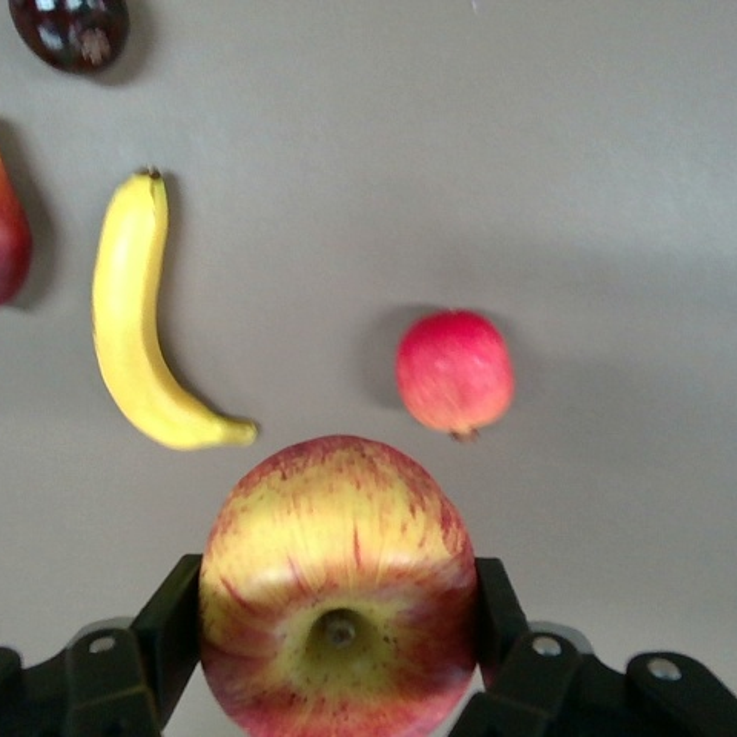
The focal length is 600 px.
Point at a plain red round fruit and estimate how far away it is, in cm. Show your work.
Position in the image: (456, 383)
Edge pixels: (396, 374), (513, 374)
Size in pixels = 513 - 396 = 117 px
Actual size ≈ 7.2 cm
Depth = focal length × actual size / size in pixels = 600 × 7.2 / 117 = 36.9 cm
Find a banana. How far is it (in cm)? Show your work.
Position in the image: (149, 395)
Edge pixels: (107, 211), (197, 448)
Size in pixels = √((197 - 107)² + (448 - 211)²) = 254 px
Actual size ≈ 16.5 cm
Depth = focal length × actual size / size in pixels = 600 × 16.5 / 254 = 39.0 cm
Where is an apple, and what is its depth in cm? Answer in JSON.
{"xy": [337, 576], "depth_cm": 12.2}
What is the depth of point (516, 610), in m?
0.127
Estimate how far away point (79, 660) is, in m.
0.106
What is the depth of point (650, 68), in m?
0.374
